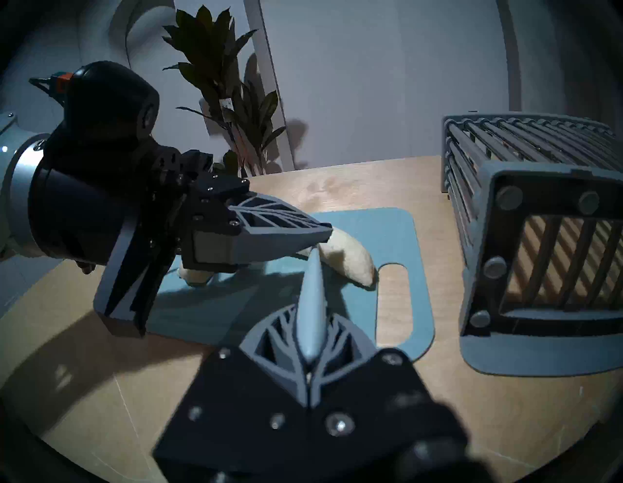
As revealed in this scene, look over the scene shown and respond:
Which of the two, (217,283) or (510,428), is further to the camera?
(217,283)

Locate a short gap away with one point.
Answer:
(539, 236)

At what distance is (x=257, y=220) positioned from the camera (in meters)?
0.137

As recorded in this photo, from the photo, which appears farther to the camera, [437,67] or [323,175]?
[437,67]

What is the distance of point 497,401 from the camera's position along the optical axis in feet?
0.277

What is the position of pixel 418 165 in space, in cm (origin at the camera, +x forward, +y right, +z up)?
(38.5, 18.6, 12.8)

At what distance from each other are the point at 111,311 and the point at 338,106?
1.610m

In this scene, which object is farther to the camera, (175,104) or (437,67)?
(175,104)

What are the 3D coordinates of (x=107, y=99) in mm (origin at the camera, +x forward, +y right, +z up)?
(78, -82, 58)

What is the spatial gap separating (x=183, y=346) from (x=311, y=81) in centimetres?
162.9

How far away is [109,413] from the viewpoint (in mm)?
111

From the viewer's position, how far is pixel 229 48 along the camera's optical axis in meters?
1.181

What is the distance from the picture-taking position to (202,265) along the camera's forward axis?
135mm

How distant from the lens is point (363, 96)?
1.334m

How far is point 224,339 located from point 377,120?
1.543 metres

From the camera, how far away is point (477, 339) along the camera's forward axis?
0.112 m

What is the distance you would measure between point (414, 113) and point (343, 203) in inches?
46.42

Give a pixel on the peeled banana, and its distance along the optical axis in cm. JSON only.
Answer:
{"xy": [348, 262], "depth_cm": 16.3}

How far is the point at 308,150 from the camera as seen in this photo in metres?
1.619
